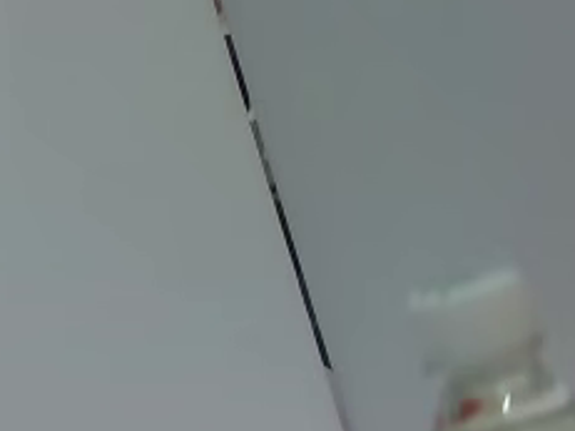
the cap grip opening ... 2 cm
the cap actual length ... 3 cm
